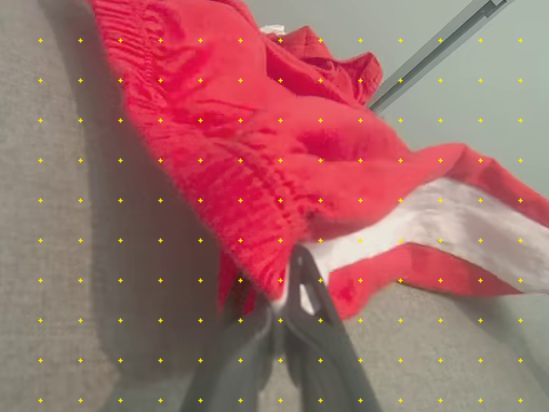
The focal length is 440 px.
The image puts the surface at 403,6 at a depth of 62.3cm.
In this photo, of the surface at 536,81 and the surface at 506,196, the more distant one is the surface at 536,81.
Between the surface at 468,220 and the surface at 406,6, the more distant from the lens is the surface at 406,6.
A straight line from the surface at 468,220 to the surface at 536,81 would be 77.0cm long.
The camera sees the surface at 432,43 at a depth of 69.8cm.
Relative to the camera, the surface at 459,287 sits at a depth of 22.4cm.
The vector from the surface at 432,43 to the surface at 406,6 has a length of 10.1cm.
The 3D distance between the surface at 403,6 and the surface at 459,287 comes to 52.4cm.
